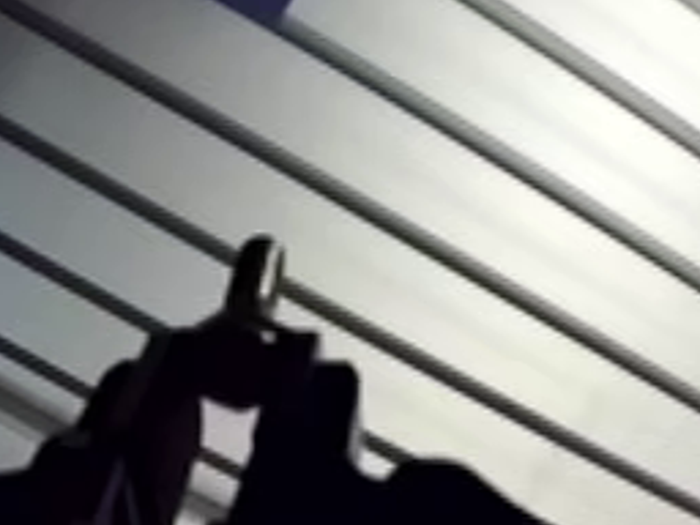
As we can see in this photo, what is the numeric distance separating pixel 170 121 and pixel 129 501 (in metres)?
0.311

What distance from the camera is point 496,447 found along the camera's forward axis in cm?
49.1

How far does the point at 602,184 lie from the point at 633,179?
0.013m

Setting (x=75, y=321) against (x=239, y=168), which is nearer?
(x=239, y=168)

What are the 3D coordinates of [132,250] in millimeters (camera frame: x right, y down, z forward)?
(-96, -5, 458)

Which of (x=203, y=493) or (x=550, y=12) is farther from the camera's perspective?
(x=203, y=493)

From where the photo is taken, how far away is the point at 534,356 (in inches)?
18.49

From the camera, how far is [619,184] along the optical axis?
433 mm

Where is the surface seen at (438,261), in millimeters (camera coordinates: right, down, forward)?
(39, -1, 455)

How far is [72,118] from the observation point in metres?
0.433

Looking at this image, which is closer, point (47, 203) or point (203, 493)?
point (47, 203)

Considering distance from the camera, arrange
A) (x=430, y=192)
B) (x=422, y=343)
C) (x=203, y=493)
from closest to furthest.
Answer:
1. (x=430, y=192)
2. (x=422, y=343)
3. (x=203, y=493)

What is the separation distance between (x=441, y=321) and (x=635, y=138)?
117 millimetres

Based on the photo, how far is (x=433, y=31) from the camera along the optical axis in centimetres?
41.1

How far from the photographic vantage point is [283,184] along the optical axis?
442mm

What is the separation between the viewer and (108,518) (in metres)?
0.128

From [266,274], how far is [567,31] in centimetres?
25.3

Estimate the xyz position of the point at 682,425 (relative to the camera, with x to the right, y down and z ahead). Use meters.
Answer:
(0.159, 0.078, 0.481)

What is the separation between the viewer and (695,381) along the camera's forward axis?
1.545 feet

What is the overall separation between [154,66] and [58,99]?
0.045m

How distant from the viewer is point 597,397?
0.478m

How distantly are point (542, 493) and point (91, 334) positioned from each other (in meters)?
0.230

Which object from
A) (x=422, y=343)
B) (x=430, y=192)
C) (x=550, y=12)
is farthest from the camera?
(x=422, y=343)
